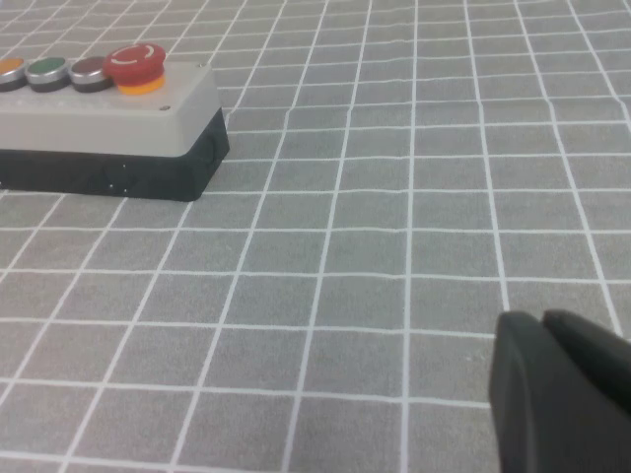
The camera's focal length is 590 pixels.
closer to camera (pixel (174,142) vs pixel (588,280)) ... pixel (588,280)
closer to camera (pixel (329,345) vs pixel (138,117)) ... pixel (329,345)
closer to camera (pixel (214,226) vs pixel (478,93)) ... pixel (214,226)
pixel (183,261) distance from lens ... 13.2 inches
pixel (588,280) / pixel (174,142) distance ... 9.4 inches
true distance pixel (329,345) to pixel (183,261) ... 4.1 inches
